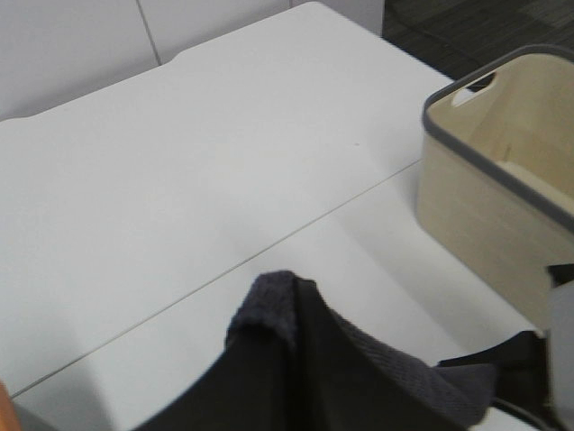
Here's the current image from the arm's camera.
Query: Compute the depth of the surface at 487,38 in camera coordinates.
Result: approx. 90.0 in
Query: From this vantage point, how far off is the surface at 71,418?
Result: approx. 21.7 in
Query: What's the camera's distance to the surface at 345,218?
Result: approx. 27.7 in
